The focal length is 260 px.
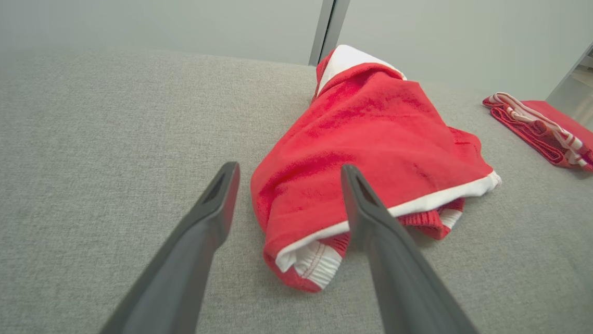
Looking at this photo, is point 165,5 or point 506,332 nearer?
point 506,332

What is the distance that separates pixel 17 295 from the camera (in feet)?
0.41

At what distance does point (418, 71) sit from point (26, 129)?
103.8cm

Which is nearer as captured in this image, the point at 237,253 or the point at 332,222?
the point at 332,222

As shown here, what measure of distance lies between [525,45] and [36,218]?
1382 millimetres

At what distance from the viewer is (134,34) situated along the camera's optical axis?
2.116 ft

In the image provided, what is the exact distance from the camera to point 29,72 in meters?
0.27

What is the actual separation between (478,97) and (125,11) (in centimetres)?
84.9

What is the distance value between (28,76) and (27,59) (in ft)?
0.21

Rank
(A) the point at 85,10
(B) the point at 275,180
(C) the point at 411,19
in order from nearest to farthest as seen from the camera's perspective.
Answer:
1. (B) the point at 275,180
2. (A) the point at 85,10
3. (C) the point at 411,19

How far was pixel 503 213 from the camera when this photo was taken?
255mm

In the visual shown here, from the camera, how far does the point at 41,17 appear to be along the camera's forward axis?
0.56 metres

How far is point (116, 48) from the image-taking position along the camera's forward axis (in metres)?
0.36

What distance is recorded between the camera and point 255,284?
6.33 inches

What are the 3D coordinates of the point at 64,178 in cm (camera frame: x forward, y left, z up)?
(17.5, 17.2, -0.9)

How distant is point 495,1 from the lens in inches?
31.61

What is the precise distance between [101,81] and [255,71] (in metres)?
0.20

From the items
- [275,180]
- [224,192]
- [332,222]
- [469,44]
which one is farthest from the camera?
[469,44]

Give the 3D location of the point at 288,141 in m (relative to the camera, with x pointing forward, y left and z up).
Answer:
(0.187, 0.006, 0.019)

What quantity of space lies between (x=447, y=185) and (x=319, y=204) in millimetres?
104

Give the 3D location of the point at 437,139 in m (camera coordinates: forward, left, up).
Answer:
(0.226, -0.122, 0.024)

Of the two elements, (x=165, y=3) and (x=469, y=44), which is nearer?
(x=165, y=3)

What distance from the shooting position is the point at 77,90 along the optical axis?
252 millimetres
